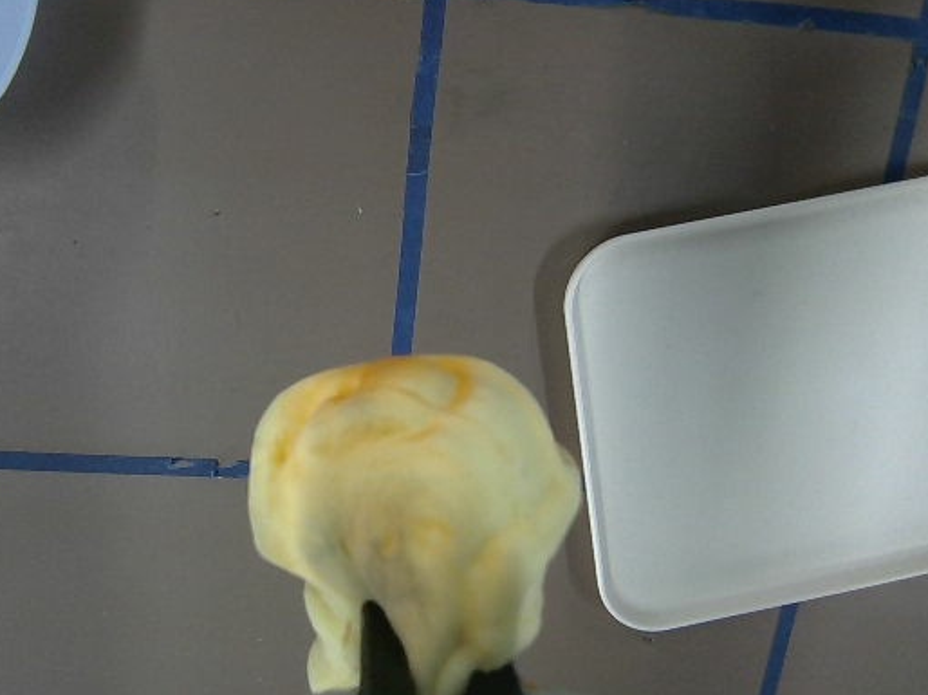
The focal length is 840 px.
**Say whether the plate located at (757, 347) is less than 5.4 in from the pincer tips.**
No.

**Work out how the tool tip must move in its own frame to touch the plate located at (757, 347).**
Right 7.3 in / up 1.2 in / forward 10.7 in.

